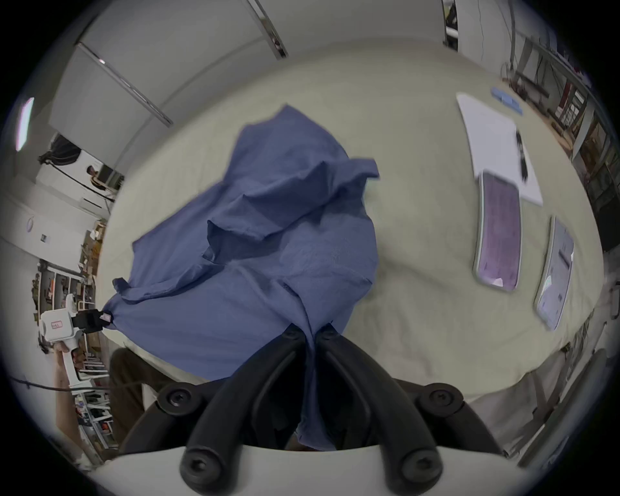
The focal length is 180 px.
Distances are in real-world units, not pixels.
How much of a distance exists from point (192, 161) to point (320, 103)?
34.9cm

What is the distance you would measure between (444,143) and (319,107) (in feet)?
0.78

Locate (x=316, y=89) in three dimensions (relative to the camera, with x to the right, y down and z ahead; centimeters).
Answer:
(1.5, -36.8, 32.0)

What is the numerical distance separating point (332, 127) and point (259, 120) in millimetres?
185

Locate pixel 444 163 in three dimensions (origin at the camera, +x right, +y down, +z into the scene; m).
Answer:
(0.187, -0.118, 0.192)

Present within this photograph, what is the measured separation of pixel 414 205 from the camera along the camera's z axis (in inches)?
7.63

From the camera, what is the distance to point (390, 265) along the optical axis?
0.619 ft

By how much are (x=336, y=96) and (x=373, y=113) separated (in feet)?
0.34

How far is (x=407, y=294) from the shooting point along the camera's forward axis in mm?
177

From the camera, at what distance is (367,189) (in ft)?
0.71

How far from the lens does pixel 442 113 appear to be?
0.689 ft

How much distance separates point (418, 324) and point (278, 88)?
23.61 inches

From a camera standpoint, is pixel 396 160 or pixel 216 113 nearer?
pixel 396 160

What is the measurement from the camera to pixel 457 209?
0.17 metres

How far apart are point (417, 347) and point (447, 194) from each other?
7.34 inches

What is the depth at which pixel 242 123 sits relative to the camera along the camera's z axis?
358 mm

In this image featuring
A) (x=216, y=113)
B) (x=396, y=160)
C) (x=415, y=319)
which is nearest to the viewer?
(x=415, y=319)

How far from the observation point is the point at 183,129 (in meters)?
0.55

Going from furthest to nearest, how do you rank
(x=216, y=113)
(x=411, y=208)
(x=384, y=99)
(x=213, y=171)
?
(x=216, y=113)
(x=213, y=171)
(x=384, y=99)
(x=411, y=208)

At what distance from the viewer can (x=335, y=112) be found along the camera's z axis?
27.5 centimetres

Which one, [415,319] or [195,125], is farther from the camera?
[195,125]

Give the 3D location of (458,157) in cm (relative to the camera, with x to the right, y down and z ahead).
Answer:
(21.5, -13.2, 18.7)

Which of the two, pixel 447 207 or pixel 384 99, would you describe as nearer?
pixel 447 207
